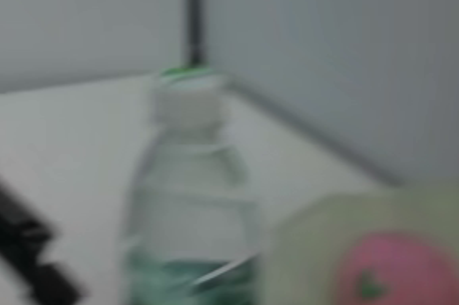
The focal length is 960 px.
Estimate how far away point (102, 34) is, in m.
0.96
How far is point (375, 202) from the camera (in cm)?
57.6
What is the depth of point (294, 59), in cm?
83.6
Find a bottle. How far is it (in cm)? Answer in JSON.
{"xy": [192, 248], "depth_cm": 39.5}
